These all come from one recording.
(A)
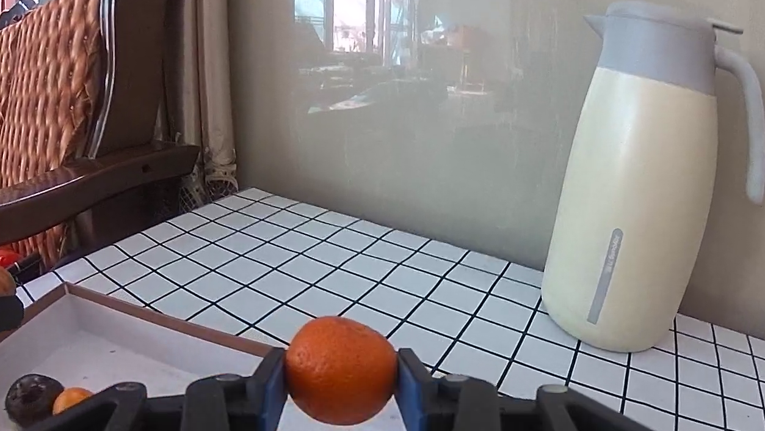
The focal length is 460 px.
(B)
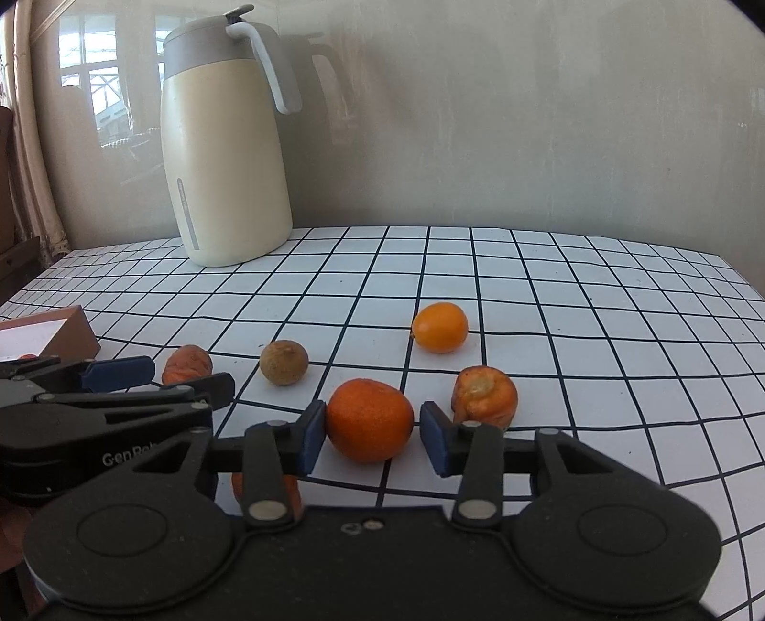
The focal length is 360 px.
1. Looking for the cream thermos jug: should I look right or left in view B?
left
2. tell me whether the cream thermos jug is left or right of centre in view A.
right
